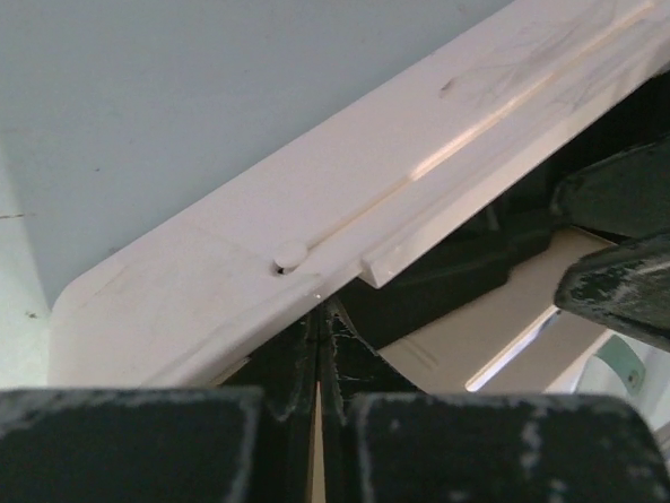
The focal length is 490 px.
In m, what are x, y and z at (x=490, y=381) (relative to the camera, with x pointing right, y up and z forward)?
(0.049, -0.041, 0.154)

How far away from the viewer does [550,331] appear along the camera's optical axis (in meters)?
0.158

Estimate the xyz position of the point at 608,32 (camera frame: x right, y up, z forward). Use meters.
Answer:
(0.069, 0.056, 0.123)

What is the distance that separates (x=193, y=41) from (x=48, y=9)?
30 mm

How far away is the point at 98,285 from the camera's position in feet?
0.372

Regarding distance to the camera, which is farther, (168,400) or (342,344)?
(342,344)

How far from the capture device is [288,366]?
0.090m

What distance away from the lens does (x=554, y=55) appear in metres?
0.122

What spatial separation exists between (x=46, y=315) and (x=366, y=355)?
0.268 ft

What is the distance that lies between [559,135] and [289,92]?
0.225 feet

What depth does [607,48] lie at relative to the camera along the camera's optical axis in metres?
0.118

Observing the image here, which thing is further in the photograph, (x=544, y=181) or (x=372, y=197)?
(x=544, y=181)

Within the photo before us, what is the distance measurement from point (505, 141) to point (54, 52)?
0.096 metres

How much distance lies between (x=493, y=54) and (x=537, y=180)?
0.050 m

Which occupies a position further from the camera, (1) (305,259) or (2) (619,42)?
(2) (619,42)

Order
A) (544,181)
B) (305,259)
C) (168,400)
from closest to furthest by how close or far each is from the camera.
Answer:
1. (168,400)
2. (305,259)
3. (544,181)

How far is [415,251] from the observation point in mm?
93

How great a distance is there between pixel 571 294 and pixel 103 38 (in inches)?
4.82

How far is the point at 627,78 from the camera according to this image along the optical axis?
10.8 centimetres

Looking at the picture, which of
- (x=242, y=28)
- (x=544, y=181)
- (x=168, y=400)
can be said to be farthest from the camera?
(x=544, y=181)

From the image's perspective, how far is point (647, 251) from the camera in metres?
0.107

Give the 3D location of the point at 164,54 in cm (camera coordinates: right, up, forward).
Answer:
(-3.9, 4.5, 11.0)

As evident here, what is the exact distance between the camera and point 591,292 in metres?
0.116
